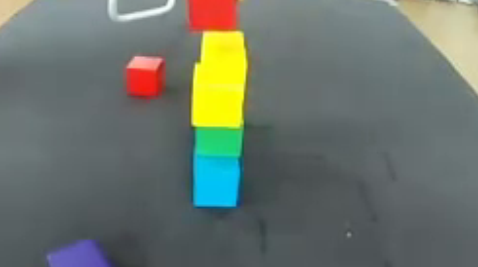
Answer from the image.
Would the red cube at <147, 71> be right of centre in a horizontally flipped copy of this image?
yes
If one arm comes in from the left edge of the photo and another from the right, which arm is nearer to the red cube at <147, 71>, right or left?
left
